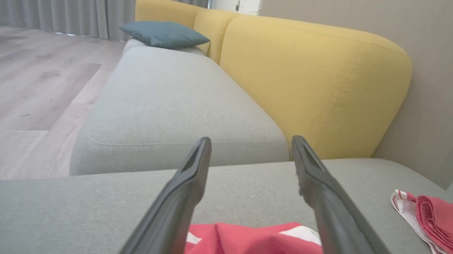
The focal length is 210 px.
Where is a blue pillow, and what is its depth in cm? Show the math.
Position in the image: (162, 34)
Edge pixels: (130, 35), (202, 35)
Size in pixels = 202 - 130 = 72 px
Physical size ≈ 50.7 cm
Depth = focal length * physical size / size in pixels = 210 * 50.7 / 72 = 147.9 cm
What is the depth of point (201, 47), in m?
1.759
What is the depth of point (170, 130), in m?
0.501
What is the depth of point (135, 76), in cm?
73.5
